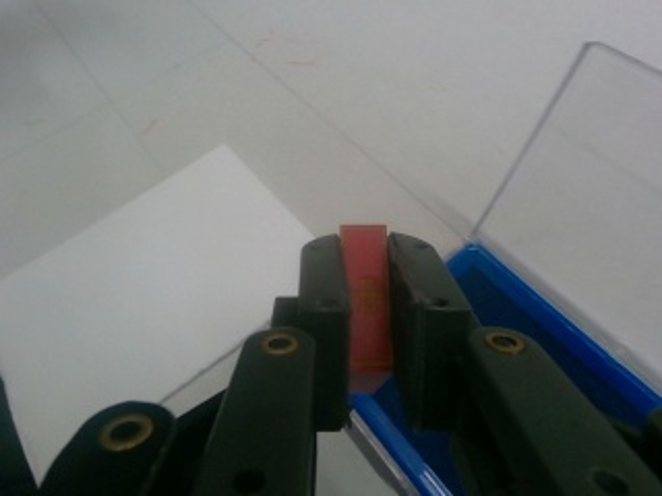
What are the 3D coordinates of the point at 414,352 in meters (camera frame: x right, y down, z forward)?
(0.014, 0.018, 0.077)

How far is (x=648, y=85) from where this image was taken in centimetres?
24.7

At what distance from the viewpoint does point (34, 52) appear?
0.321 m

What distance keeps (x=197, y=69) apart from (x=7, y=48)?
15.9cm

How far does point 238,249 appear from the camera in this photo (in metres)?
0.216

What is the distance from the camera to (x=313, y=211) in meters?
0.225

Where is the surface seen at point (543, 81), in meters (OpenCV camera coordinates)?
(0.121, -0.095, 0.257)

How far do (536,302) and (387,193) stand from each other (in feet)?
0.291

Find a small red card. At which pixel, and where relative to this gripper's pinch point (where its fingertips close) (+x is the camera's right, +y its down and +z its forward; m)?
(367, 300), offset (0.001, 0.005, -0.016)

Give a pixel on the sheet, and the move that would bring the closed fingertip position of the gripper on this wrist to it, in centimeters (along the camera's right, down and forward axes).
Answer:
(135, 311), offset (-9.7, 2.3, 9.2)

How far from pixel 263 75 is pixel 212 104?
0.125 feet

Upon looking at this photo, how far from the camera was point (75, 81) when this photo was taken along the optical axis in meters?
0.300

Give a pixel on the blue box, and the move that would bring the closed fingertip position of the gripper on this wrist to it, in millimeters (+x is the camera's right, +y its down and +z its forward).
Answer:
[549, 331], offset (73, 24, 53)

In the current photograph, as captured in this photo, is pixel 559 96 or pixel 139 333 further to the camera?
pixel 559 96

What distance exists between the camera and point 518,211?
0.699ft

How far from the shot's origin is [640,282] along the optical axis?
189 millimetres

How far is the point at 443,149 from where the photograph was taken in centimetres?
23.8

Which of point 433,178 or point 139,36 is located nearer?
point 433,178

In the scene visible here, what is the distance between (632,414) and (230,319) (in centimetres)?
15.4

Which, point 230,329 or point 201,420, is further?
point 230,329
